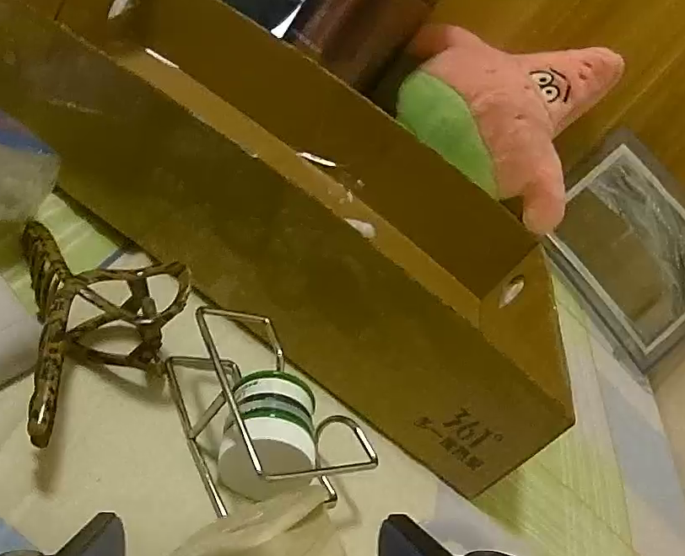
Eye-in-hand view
1. Hey, which is nearer the camera, the spot at (498, 139) or the spot at (221, 104)? Tell me briefly.
Looks like the spot at (221, 104).
2. Find the difference in distance from the camera, the spot at (462, 35) versus the green-white spool @ (267, 421). Answer in cm. Tell me briefly.
Roughly 44.3 centimetres farther from the camera.
3. what depth is the spot at (269, 536) at
Answer in cm. Tell me briefly.
Maybe 13.1 centimetres.
